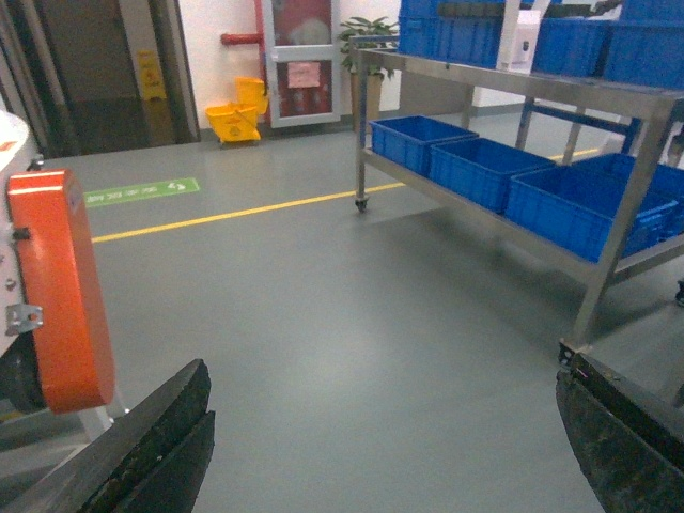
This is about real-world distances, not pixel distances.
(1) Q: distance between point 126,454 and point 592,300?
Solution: As the crow flies, point 126,454 to point 592,300 is 1.50 m.
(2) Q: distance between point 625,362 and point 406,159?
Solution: As the crow flies, point 625,362 to point 406,159 is 1.26 m.
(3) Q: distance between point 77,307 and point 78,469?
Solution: As the crow flies, point 77,307 to point 78,469 is 0.82 m.
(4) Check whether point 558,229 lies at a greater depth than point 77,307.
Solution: Yes.
